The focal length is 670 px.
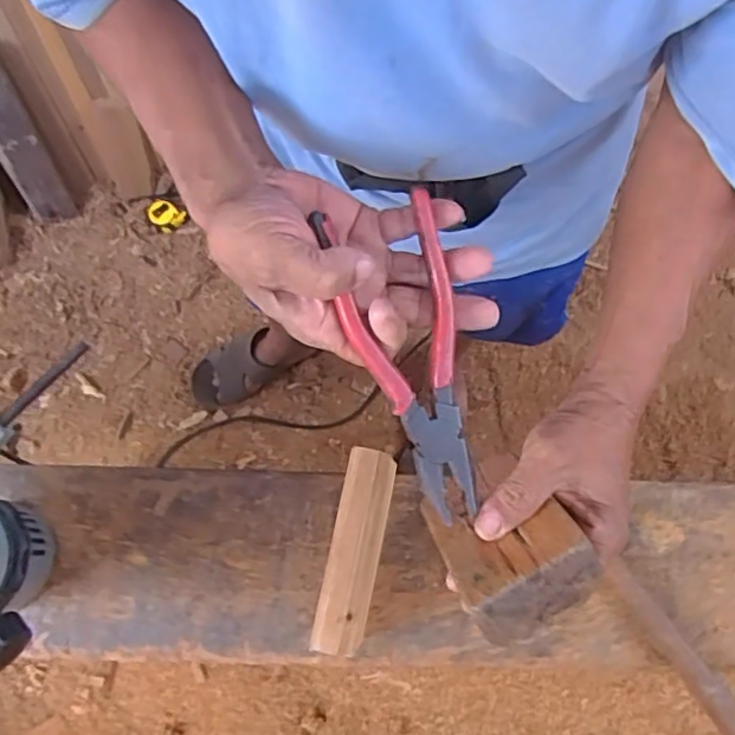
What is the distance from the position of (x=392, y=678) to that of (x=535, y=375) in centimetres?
64.2

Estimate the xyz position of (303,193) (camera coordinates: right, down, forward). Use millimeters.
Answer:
(-36, -100, 385)

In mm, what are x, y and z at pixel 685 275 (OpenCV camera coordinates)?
(203, -59, 411)

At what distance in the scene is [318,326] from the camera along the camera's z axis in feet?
1.242

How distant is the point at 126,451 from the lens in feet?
4.272

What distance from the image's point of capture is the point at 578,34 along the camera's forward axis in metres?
0.304

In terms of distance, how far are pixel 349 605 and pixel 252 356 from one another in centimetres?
80.5

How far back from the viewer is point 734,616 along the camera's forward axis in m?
0.616

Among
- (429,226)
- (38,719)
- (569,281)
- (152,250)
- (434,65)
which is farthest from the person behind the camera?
(152,250)

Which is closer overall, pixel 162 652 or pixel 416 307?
pixel 416 307

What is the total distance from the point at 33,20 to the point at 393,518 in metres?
1.101

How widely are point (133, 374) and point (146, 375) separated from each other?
28 millimetres

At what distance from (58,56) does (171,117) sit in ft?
3.422

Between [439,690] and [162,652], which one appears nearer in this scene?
[162,652]

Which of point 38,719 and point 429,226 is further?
point 38,719

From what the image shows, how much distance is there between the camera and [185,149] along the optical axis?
15.49 inches

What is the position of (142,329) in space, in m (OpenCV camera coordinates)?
(-0.459, -0.079, 1.398)

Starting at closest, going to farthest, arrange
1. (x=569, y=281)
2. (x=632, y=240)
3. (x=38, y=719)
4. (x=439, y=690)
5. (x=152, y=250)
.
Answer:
(x=632, y=240) < (x=569, y=281) < (x=439, y=690) < (x=38, y=719) < (x=152, y=250)

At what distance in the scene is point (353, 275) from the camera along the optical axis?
0.360m

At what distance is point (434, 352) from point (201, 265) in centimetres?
111.5

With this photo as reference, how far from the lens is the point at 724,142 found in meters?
0.388

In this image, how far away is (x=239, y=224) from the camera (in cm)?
35.4

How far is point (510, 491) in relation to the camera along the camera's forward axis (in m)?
0.385
